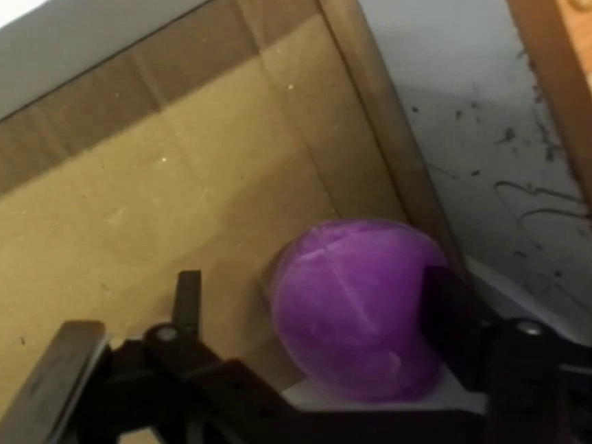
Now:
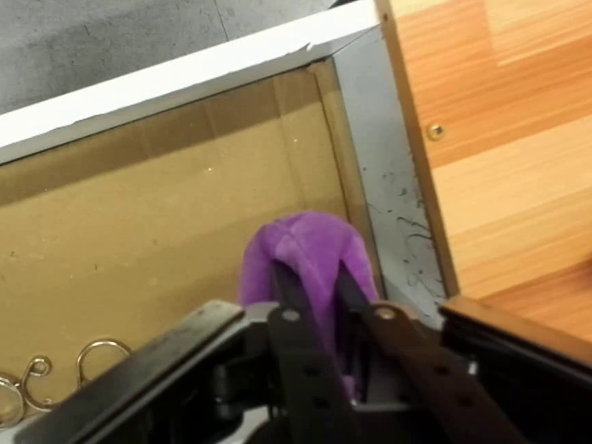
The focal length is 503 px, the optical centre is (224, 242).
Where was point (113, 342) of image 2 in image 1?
hidden
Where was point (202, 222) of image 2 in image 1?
[169, 244]
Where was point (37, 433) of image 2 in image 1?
on the gripper
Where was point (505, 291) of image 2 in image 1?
out of view
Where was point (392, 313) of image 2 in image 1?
on the gripper
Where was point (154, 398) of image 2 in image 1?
on the gripper
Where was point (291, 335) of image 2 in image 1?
on the gripper
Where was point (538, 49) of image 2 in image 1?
out of view
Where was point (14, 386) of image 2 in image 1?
out of view
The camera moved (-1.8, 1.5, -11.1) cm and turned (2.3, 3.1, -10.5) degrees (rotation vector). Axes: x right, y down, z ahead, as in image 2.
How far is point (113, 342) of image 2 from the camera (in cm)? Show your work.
Same point in image 1: hidden, so can't triangulate
Estimated depth ≈ 30.9 cm
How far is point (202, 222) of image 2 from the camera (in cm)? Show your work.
Same point in image 1: (169, 244)
Lens distortion: small
With the camera's turn undone = (169, 244) rotated by (-2.3, -3.1, 10.5) degrees = (140, 252)
Parallax in x = 140 - 202 = -62 px
Pixels from centre = 140 - 224 = -84 px
Depth = (focal length · move right - pixels from centre · move ahead) / parallax = (503 · (-1.8) - (-84) · (-11.1)) / (-62) = (-905.4 - 932.4) / (-62) = -1837.8 / (-62) = 29.6 cm
